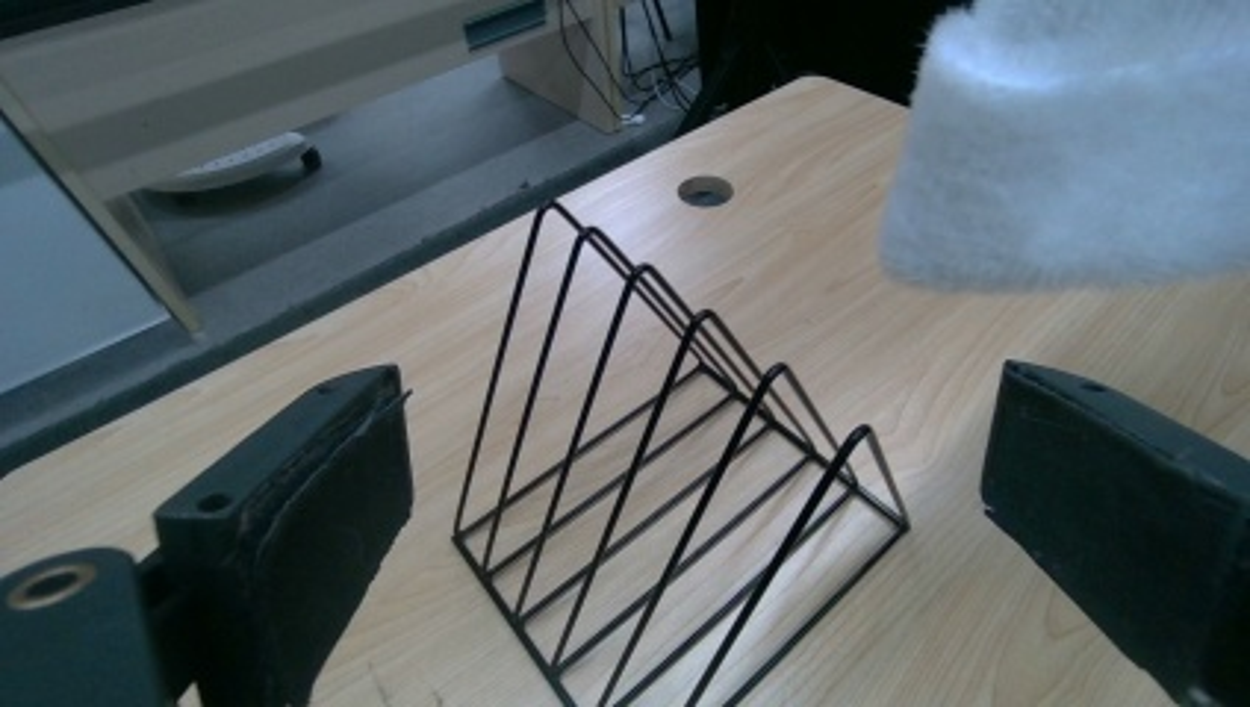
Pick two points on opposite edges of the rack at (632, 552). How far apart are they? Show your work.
Real size ~ 23.6 cm
Edge pixels: (487, 394), (806, 632)
Size in the image = sqrt((806 - 487)**2 + (632 - 394)**2) = 398 px
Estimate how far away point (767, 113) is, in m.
0.645
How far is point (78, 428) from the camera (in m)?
1.219
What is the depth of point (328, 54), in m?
1.244
